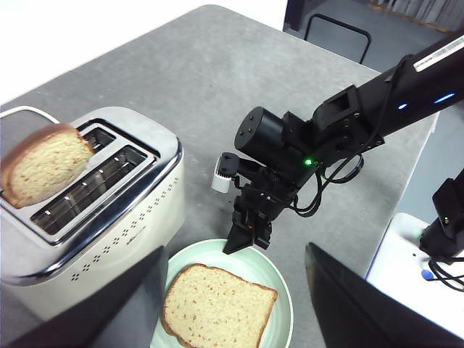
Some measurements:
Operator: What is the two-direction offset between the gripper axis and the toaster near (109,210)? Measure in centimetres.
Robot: Left 14.0 centimetres / down 9.2 centimetres.
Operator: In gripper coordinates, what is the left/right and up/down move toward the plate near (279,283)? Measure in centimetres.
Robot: Right 6.4 centimetres / down 26.4 centimetres.
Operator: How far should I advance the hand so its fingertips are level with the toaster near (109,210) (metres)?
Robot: 0.218 metres.
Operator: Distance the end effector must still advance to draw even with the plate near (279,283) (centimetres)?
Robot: 31.3 centimetres.
